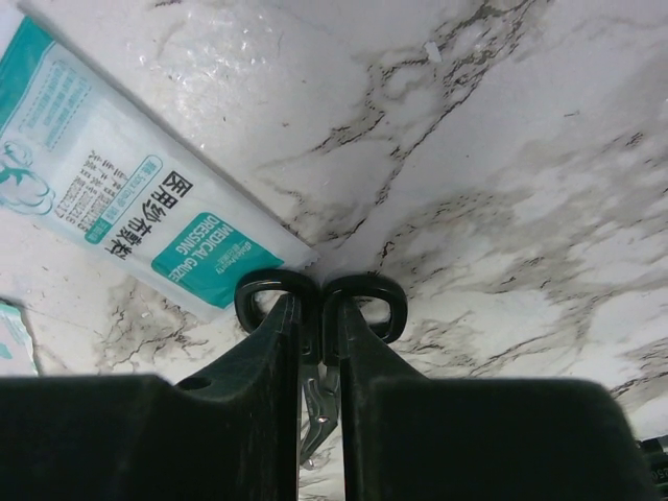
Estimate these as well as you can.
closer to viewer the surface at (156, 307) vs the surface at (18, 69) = the surface at (18, 69)
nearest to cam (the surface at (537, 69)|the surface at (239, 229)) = the surface at (537, 69)
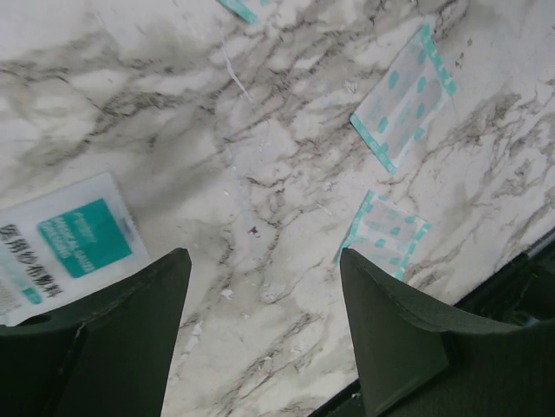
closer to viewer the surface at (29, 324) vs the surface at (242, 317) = the surface at (29, 324)
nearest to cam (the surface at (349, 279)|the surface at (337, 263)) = the surface at (349, 279)
